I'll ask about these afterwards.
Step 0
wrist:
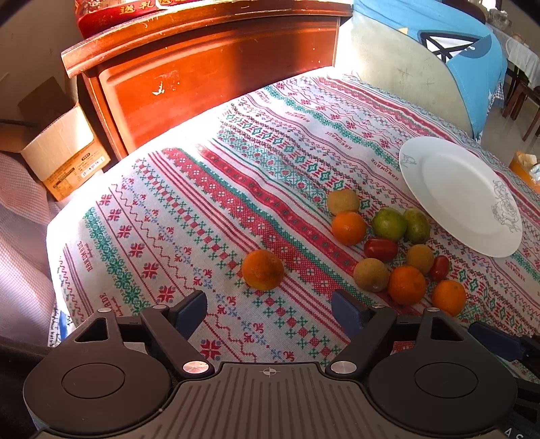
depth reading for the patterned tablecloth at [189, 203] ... 235mm
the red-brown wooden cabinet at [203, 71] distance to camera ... 267mm
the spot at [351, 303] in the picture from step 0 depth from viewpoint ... 117mm
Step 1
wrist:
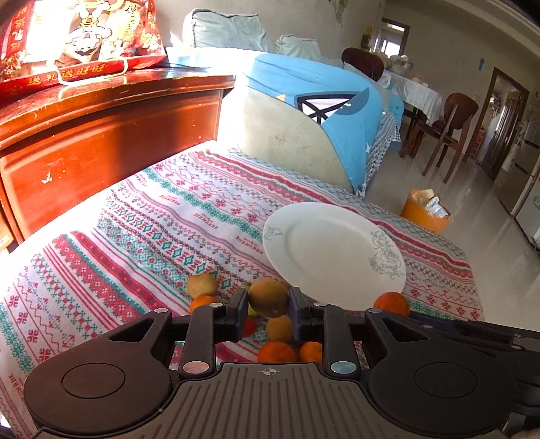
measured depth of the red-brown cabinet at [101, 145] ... 277mm
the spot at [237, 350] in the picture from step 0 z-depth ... 162mm
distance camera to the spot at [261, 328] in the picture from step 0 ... 171mm
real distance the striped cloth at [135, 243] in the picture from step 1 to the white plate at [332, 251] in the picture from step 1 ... 249mm
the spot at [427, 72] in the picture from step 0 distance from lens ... 313mm
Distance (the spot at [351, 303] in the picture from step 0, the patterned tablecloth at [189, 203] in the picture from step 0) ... 179mm
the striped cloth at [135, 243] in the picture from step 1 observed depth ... 267mm
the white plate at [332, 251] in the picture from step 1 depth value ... 327mm
